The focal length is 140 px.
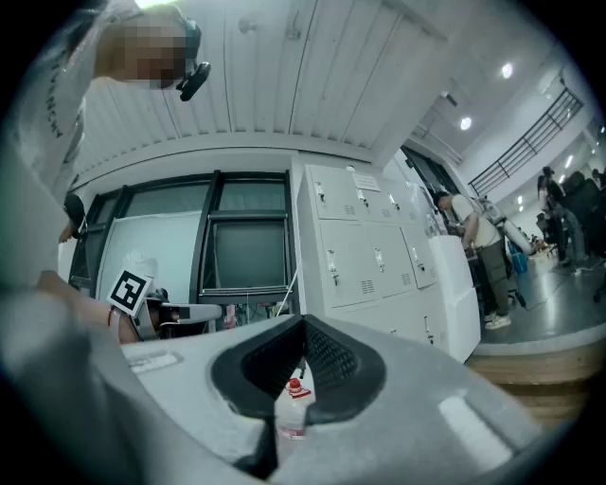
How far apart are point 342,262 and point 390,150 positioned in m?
1.96

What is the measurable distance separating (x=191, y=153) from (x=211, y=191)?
0.61m

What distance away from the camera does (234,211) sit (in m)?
1.47

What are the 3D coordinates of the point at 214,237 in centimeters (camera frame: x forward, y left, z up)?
(143.0, 97.2, 6.4)

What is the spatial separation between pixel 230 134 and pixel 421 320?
2.63 m

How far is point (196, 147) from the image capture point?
135.8 centimetres

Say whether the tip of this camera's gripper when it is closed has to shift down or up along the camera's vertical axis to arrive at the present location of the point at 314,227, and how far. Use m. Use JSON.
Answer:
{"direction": "up", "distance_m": 0.133}

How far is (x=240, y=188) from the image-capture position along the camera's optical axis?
1797 mm

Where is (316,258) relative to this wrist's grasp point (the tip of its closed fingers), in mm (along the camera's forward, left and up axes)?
(616, -78, -24)

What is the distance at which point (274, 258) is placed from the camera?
1493 mm

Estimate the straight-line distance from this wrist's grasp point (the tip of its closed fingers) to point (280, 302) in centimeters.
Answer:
125.4

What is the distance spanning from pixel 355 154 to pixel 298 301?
6.699 ft

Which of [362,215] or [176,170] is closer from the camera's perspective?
[362,215]

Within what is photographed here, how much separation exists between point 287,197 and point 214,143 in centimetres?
118.3

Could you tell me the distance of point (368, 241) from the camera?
2.544 ft

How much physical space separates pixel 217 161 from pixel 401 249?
7.089ft

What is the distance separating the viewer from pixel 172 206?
146.5cm

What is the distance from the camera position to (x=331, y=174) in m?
0.93

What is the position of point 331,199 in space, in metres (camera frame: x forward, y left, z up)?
(0.841, -0.177, 0.266)

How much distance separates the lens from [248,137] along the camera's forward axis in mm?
1516

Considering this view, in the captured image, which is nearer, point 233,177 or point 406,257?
point 406,257

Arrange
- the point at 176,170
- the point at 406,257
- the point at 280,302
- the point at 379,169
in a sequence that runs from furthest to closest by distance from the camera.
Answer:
the point at 379,169
the point at 176,170
the point at 280,302
the point at 406,257

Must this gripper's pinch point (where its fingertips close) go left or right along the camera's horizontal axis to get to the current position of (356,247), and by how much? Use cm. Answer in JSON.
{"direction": "right", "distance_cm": 29.6}

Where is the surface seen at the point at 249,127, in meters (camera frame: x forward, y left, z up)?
(1.466, 0.677, 1.470)

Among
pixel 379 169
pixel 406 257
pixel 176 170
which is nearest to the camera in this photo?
pixel 406 257

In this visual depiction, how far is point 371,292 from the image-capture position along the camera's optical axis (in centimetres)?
66.1

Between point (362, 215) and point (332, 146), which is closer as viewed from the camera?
point (362, 215)
